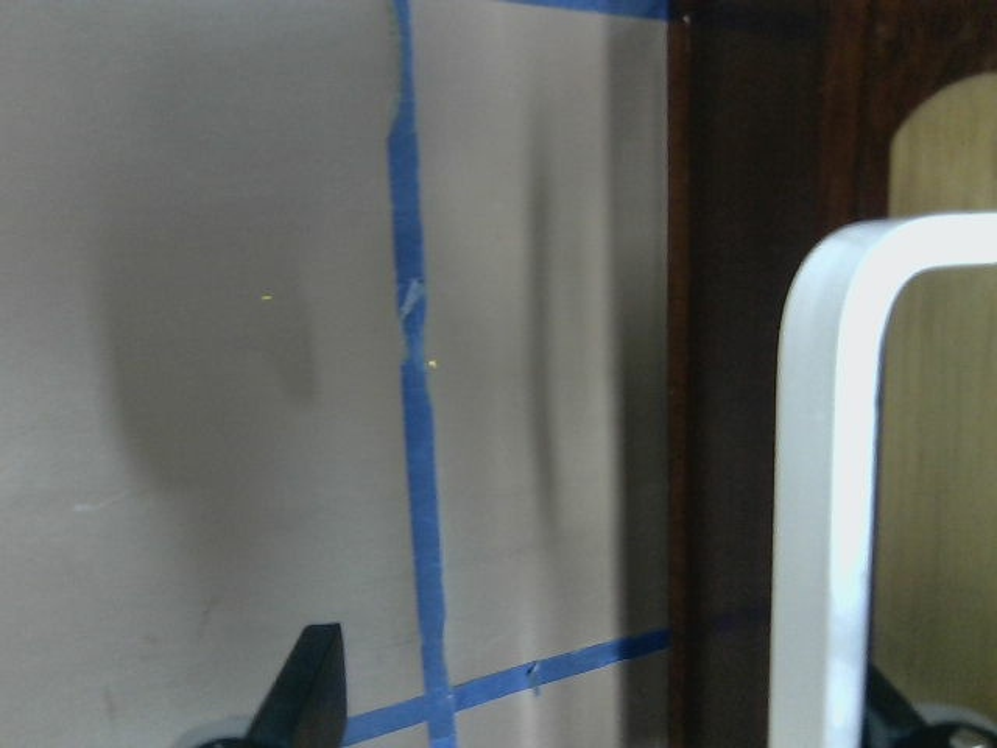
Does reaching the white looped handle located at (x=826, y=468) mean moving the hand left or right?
right
